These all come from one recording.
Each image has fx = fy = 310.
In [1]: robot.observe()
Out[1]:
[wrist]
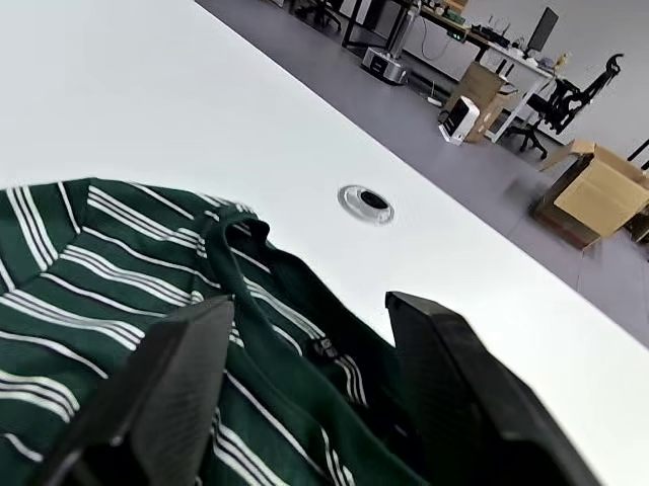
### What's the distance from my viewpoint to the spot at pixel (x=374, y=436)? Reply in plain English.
The camera depth at the spot at pixel (x=374, y=436) is 0.143 m.

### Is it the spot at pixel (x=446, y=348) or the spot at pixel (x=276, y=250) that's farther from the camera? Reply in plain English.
Between the spot at pixel (x=446, y=348) and the spot at pixel (x=276, y=250), the one lying at greater depth is the spot at pixel (x=276, y=250).

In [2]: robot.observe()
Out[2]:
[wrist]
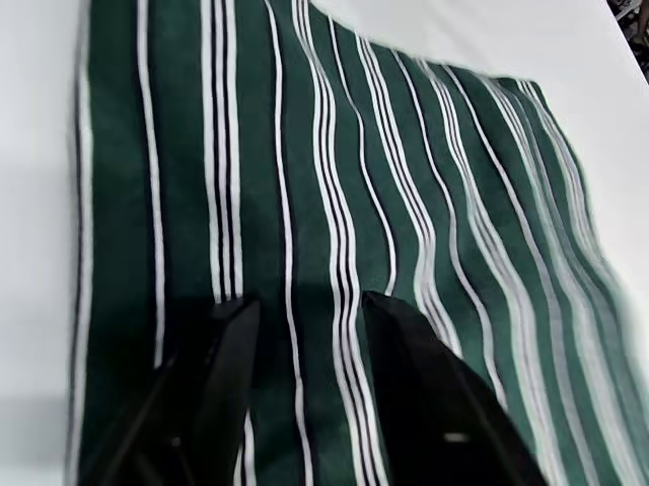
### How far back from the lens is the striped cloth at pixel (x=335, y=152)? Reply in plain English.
From where the picture was taken, the striped cloth at pixel (x=335, y=152) is about 0.137 m away.

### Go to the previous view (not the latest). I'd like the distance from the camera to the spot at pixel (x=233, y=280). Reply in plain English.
The picture puts the spot at pixel (x=233, y=280) at a depth of 0.173 m.

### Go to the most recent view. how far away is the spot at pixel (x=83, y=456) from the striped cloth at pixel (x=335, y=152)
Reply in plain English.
The direct distance between the striped cloth at pixel (x=335, y=152) and the spot at pixel (x=83, y=456) works out to 0.139 m.

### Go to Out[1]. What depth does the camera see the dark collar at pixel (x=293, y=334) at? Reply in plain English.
The camera is separated from the dark collar at pixel (x=293, y=334) by 0.177 m.

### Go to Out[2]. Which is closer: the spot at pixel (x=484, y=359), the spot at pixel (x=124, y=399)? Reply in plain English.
Of the two, the spot at pixel (x=484, y=359) and the spot at pixel (x=124, y=399), the one nearest the camera is the spot at pixel (x=124, y=399).

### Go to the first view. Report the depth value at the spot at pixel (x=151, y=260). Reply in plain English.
The camera is separated from the spot at pixel (x=151, y=260) by 0.173 m.

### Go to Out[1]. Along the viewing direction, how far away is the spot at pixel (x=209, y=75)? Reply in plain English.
From where the picture was taken, the spot at pixel (x=209, y=75) is about 0.359 m away.

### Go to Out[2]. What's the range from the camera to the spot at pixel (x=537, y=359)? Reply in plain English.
The spot at pixel (x=537, y=359) appears at a camera distance of 0.160 m.

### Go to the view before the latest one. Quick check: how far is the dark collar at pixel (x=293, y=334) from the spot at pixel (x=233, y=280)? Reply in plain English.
The estimated distance from the spot at pixel (x=233, y=280) to the dark collar at pixel (x=293, y=334) is 0.046 m.

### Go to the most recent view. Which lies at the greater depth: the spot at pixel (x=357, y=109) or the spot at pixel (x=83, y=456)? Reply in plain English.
Measured from the camera, the farther of the spot at pixel (x=357, y=109) and the spot at pixel (x=83, y=456) is the spot at pixel (x=357, y=109).

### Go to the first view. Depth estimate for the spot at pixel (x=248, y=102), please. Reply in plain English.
The estimated depth of the spot at pixel (x=248, y=102) from the camera is 0.346 m.

